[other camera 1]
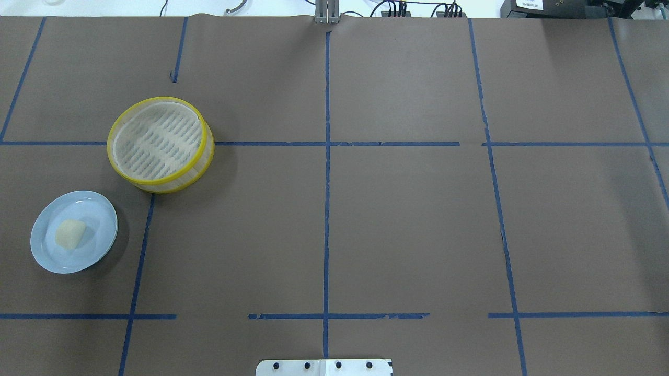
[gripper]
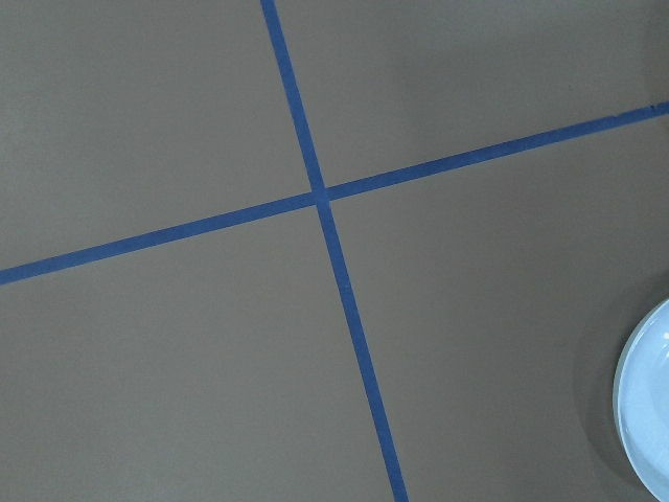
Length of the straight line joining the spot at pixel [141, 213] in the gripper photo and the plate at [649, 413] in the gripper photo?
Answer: 42.3 cm.
